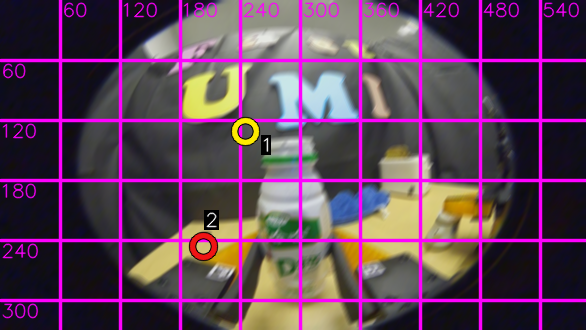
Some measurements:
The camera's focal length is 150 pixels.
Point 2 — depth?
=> 9.6 in.
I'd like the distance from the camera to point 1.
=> 16.6 in.
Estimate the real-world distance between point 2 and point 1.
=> 15.1 in.
